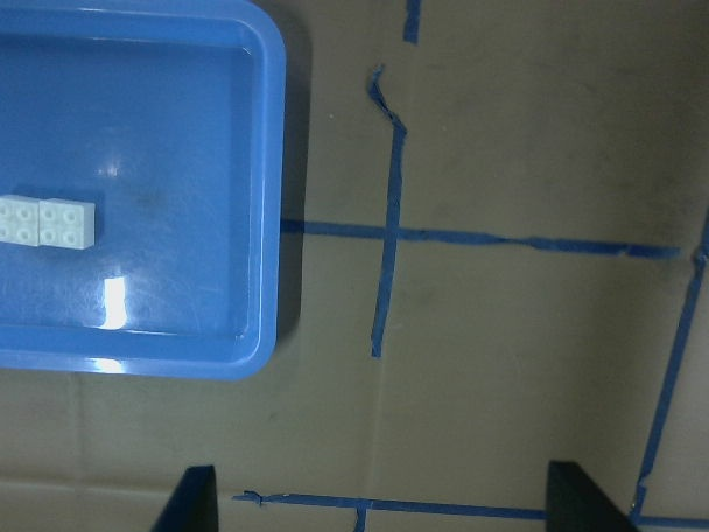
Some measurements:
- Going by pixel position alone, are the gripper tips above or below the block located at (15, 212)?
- Below.
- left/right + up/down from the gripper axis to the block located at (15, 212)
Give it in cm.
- Left 24.4 cm, up 8.0 cm.
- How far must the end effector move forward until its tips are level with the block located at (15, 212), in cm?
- ~23.7 cm.
